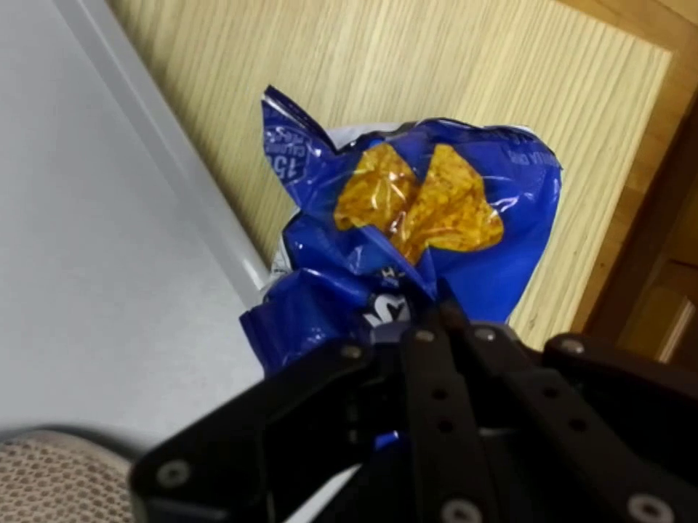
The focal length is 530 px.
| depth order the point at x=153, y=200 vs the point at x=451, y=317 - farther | the point at x=153, y=200 |
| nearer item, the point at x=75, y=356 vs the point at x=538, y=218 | the point at x=538, y=218 |
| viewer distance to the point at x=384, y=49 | 11 inches |
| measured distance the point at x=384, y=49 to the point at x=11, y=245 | 8 inches |
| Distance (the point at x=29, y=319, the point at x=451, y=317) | 9 inches |
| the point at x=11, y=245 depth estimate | 10 inches |
